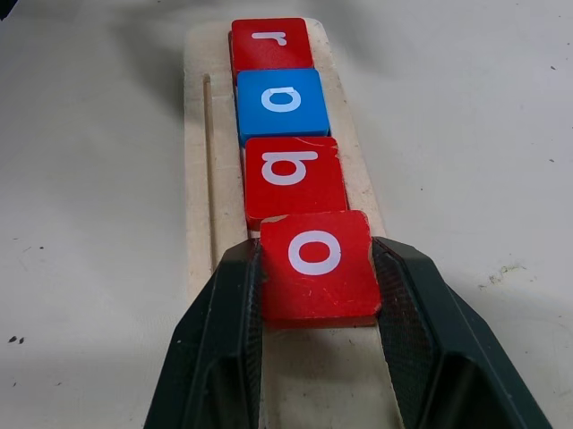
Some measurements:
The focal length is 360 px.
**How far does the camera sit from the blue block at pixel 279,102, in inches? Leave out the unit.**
5.0

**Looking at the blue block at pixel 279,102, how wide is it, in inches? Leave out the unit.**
1.2

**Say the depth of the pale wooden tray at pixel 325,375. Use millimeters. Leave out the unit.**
92

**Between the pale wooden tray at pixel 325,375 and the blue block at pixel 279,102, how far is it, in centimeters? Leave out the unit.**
8.9

